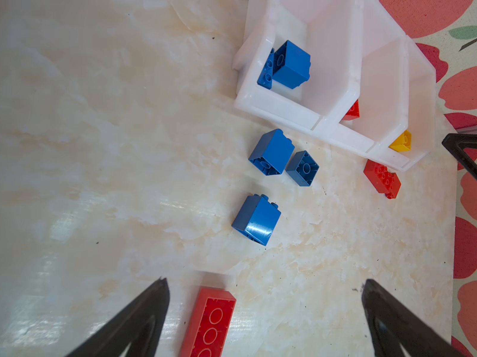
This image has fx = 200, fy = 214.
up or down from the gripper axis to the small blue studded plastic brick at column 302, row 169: down
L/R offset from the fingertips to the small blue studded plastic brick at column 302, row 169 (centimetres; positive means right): 4.6
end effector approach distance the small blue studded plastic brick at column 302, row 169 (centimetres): 16.9
